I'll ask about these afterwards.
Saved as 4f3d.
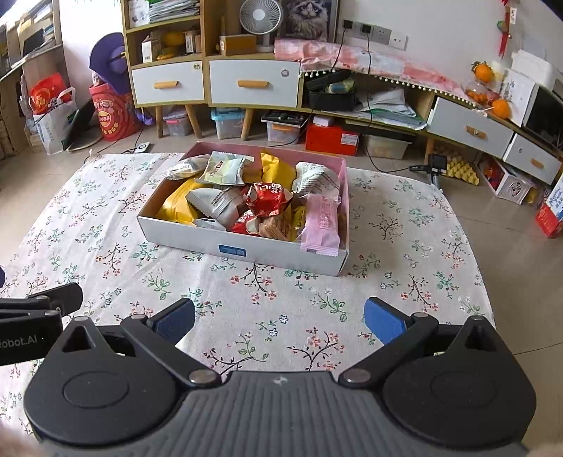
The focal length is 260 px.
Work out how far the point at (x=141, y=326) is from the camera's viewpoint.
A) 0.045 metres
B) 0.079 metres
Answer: B
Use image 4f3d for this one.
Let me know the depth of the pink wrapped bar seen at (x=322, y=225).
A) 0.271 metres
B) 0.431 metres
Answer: A
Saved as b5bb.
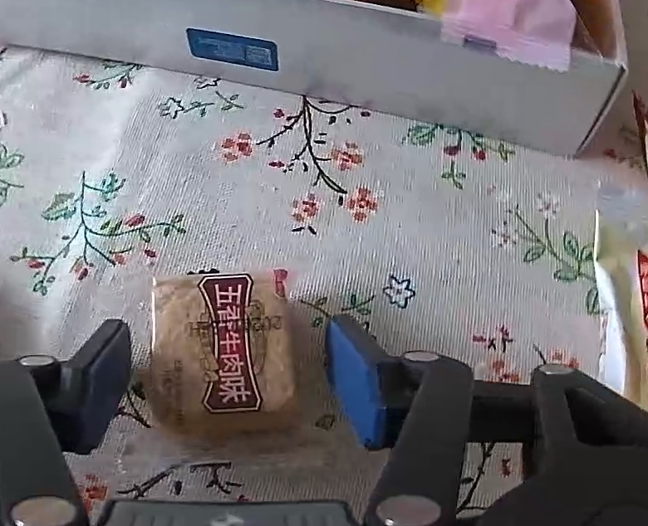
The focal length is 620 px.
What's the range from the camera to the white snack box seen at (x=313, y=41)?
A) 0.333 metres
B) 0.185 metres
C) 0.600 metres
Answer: B
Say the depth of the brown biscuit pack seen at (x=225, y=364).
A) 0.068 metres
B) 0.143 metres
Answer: B
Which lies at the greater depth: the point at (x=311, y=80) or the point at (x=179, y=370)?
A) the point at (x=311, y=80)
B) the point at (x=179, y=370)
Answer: A
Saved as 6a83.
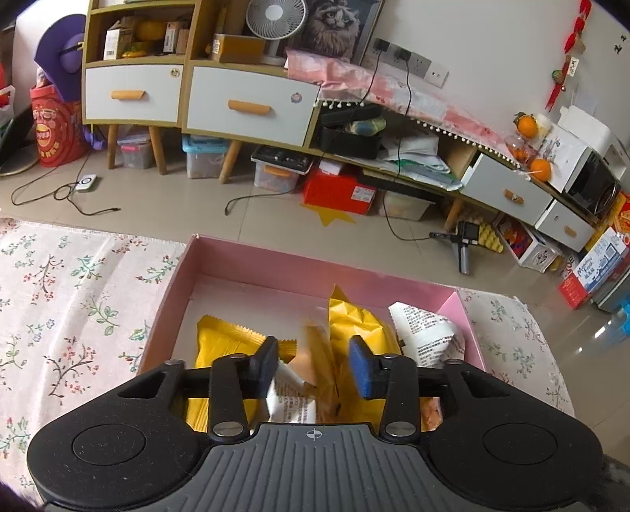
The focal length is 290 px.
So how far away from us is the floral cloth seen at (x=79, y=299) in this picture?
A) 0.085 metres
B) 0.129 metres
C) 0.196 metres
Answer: C
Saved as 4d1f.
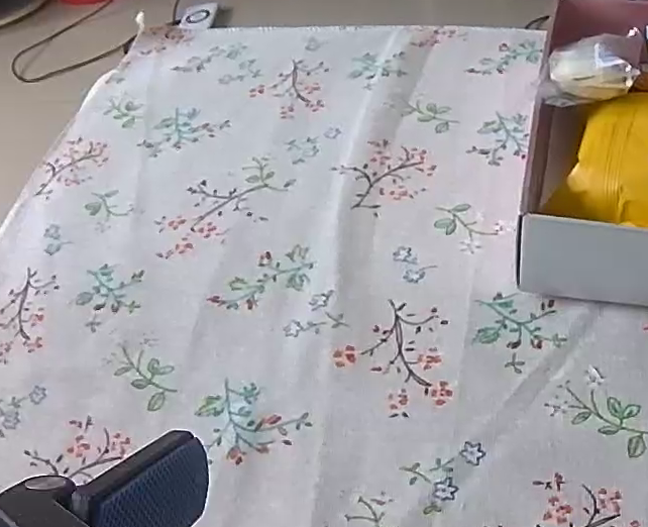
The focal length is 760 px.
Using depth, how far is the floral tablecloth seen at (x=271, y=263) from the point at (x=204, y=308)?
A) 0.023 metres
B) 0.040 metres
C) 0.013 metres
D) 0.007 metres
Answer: B
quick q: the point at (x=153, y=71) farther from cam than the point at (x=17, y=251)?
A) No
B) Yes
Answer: B
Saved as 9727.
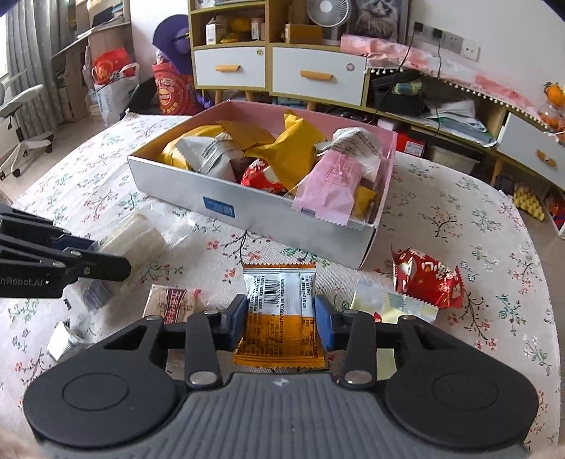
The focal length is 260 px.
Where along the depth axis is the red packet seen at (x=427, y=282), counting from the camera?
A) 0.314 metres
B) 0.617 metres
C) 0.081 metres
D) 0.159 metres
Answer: D
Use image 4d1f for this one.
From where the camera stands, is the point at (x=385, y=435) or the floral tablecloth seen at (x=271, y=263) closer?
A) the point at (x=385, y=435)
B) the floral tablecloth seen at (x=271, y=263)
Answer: A
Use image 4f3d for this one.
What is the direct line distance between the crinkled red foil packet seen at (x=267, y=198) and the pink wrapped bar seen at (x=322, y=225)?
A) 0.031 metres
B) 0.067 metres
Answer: B
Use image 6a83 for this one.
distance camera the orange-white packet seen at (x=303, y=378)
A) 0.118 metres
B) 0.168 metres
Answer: B
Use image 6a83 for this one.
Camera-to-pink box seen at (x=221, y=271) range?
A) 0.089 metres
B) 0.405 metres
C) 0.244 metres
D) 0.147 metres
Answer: C
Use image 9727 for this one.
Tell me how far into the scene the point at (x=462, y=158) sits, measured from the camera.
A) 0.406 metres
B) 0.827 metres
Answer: B
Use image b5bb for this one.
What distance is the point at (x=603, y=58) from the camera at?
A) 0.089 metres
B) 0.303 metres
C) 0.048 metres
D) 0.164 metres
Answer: D
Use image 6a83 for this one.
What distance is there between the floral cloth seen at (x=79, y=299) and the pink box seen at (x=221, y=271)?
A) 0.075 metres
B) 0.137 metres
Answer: B
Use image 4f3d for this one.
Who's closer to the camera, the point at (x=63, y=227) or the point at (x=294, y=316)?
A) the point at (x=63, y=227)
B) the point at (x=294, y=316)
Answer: B
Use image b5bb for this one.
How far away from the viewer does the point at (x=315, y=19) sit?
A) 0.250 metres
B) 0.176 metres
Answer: B
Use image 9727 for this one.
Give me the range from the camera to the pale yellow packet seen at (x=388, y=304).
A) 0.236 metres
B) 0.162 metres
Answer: B
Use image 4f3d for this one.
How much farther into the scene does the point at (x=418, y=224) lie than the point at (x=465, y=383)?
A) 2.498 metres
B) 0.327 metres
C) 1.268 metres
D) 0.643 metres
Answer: B
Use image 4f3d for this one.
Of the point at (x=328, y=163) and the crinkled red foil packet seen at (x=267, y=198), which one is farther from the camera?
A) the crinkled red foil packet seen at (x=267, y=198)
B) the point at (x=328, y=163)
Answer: B
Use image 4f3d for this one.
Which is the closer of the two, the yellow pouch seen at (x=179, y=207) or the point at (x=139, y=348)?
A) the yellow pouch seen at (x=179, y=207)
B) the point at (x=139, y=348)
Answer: B
